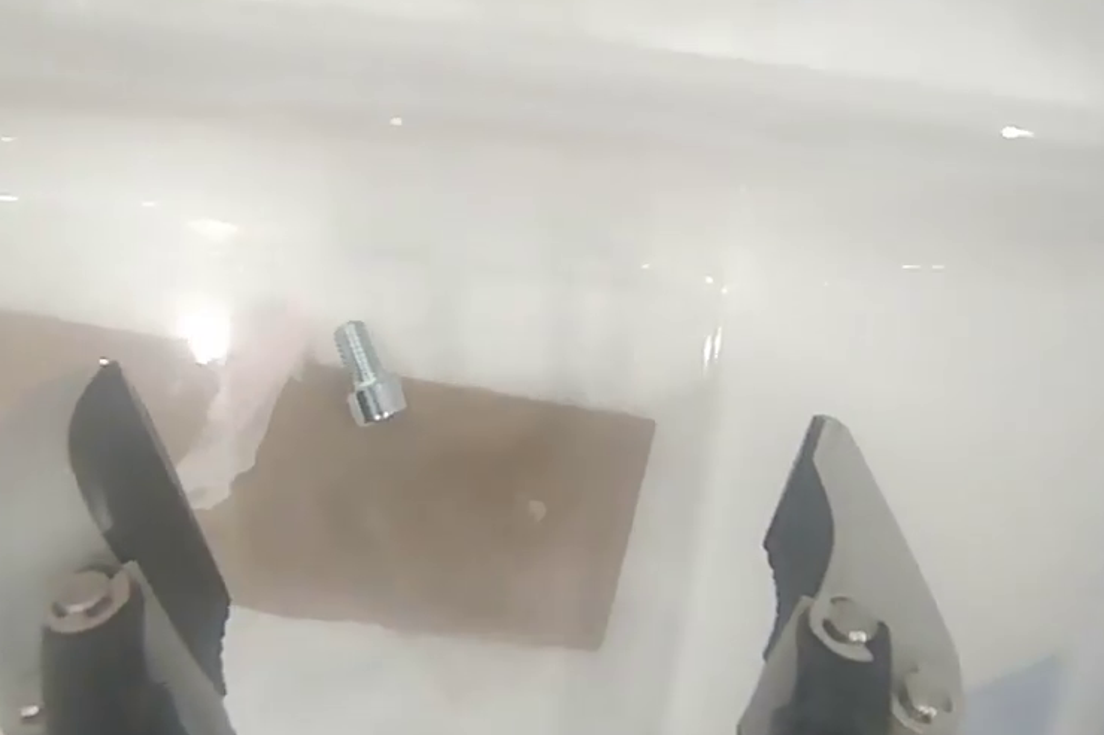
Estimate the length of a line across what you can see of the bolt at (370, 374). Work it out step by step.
Real span ≈ 2.2 cm
Endpoints: (357, 320), (381, 419)
Apparent span = √((381 - 357)² + (419 - 320)²) = 102 px
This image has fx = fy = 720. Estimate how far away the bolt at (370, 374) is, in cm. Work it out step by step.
Depth = focal length × real span / apparent span = 720 × 2.2 / 102 = 15.5 cm
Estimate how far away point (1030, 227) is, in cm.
17.5
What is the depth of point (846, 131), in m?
0.164
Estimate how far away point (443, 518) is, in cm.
16.9
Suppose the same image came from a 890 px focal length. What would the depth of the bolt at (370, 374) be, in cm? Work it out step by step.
Depth = focal length × real span / apparent span = 890 × 2.2 / 102 = 19.2 cm
